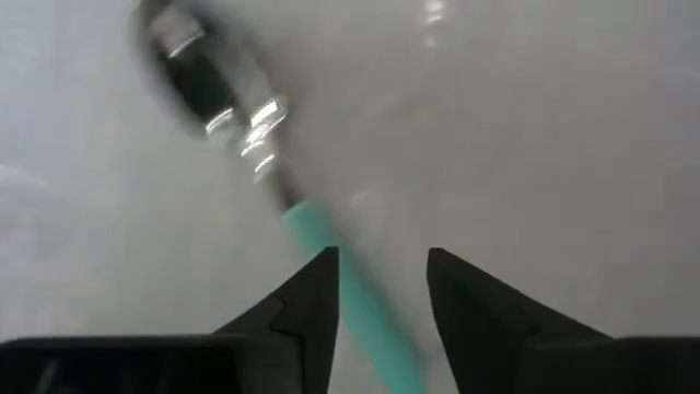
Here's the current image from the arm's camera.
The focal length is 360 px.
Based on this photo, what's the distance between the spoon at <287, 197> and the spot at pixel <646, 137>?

Approximately 14.3 cm.

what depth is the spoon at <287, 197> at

About 15.0 cm.

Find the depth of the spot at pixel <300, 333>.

It's roughly 5.9 cm from the lens.

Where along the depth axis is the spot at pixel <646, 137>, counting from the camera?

I'd say 13.4 cm.

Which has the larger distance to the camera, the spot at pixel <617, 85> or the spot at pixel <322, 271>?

The spot at pixel <617, 85> sits farther back.

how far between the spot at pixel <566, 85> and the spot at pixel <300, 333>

About 12.8 cm apart.

